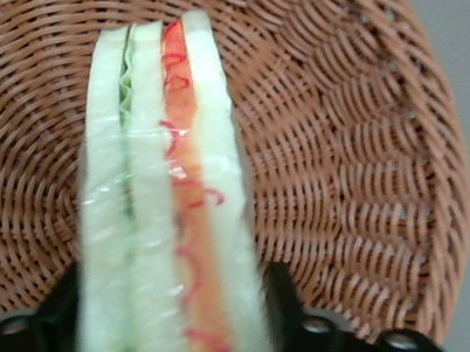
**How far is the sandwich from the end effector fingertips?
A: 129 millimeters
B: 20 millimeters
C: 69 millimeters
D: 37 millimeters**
D: 37 millimeters

